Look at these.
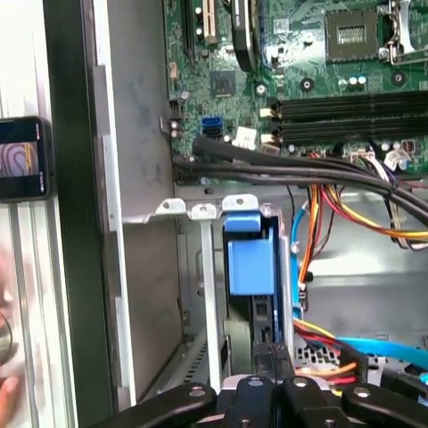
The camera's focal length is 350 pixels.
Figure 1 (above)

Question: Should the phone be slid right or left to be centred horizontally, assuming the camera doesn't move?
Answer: Right.

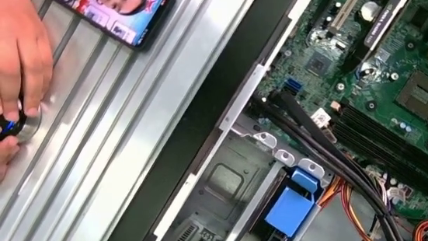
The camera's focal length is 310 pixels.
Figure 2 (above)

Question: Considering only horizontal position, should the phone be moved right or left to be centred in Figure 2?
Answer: Right.

